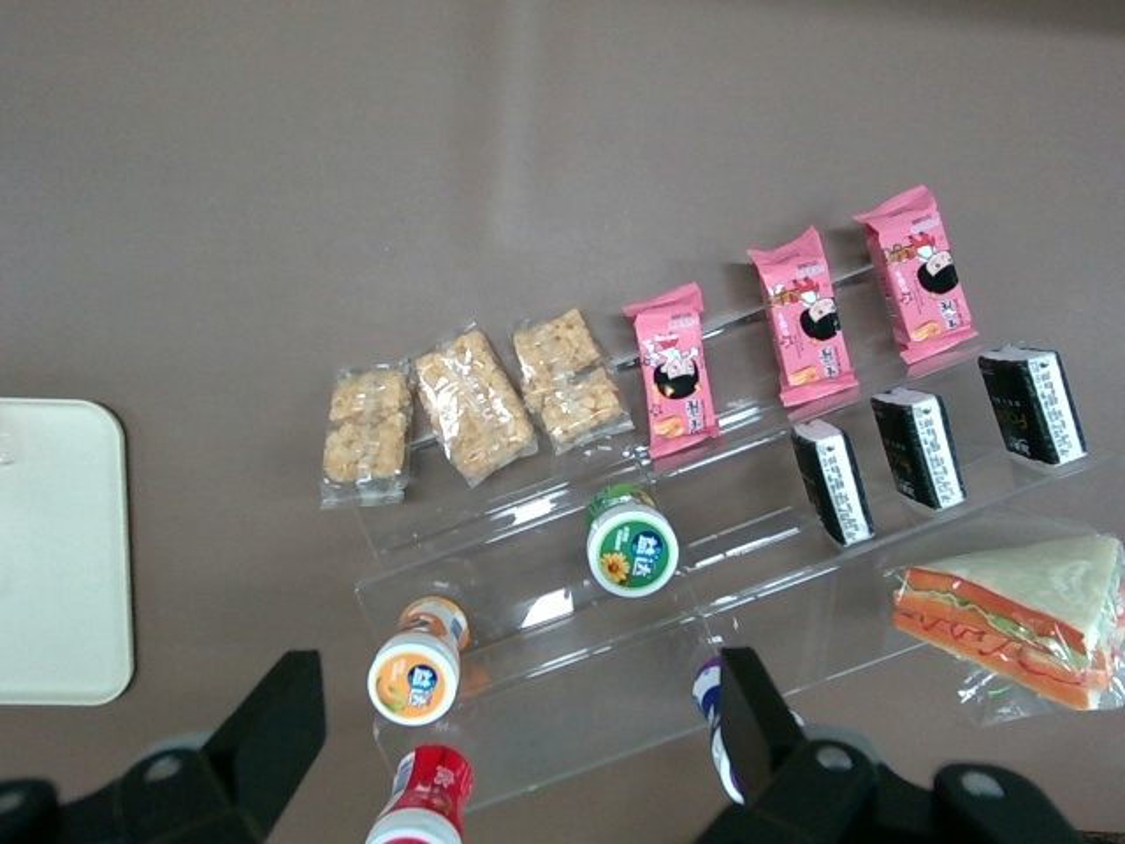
The breadth of the bottle at <415, 669> is about 5.0 cm.
The physical length of the bottle at <415, 669> comes to roughly 9.1 cm.
